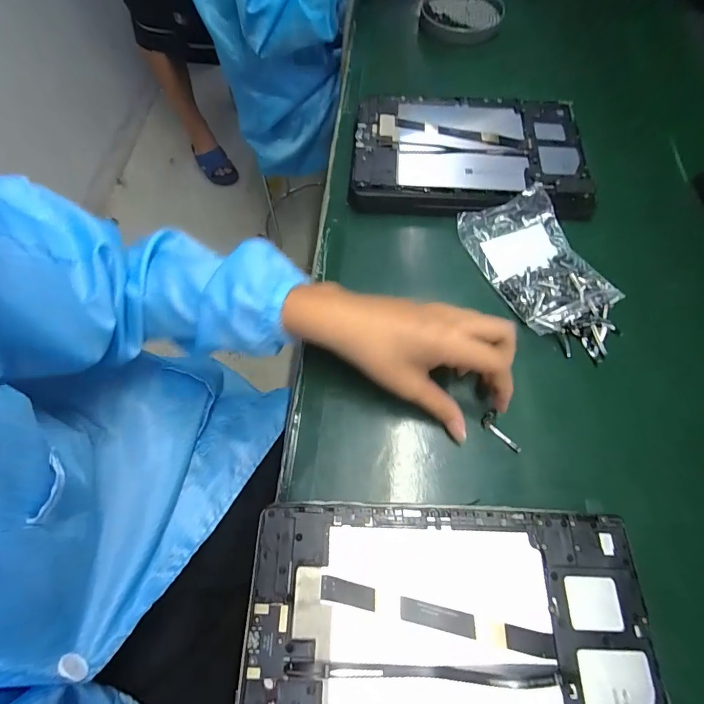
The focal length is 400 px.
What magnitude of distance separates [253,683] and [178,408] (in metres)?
0.275

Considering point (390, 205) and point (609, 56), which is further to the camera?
point (609, 56)

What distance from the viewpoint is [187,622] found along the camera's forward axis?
1.273 feet

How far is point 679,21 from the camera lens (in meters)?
0.697

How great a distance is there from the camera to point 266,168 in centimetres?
96.0

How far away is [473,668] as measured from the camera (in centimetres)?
23.2

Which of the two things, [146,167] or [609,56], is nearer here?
[609,56]

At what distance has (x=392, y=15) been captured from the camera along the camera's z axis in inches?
24.65

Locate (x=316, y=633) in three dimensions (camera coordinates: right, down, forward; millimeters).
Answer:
(-21, 169, 240)

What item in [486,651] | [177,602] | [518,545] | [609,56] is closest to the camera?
[486,651]

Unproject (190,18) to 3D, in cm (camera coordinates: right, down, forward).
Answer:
(-43.0, -88.8, 106.8)

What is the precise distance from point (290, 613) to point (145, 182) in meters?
1.614

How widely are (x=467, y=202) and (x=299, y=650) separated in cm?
39.5

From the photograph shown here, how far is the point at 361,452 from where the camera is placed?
0.313 meters

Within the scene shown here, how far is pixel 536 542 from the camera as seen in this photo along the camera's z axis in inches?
10.41

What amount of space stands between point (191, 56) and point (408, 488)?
203.8cm

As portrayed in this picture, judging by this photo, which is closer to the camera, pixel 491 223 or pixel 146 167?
pixel 491 223

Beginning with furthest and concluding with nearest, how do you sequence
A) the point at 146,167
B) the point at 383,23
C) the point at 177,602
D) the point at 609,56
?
the point at 146,167 → the point at 609,56 → the point at 383,23 → the point at 177,602

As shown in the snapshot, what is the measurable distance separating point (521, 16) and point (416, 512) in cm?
86.0

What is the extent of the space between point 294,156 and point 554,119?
1.951ft

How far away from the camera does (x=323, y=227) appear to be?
40.9 cm

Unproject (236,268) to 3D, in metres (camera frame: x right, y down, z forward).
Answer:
(-0.085, -0.062, 0.297)

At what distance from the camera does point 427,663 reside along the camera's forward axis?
23.5cm
